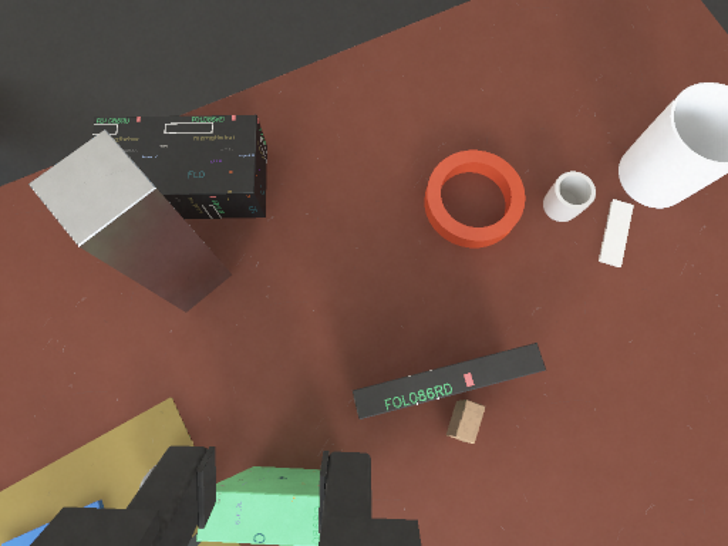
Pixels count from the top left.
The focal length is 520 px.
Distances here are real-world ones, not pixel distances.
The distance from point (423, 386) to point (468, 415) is 2.7 in.
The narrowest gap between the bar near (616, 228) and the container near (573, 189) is 1.3 in.
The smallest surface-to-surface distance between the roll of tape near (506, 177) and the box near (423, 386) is 4.7 in.
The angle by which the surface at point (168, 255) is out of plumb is 0°.
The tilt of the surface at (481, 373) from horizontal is 0°.
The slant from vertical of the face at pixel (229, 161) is 90°.
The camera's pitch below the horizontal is 74°.
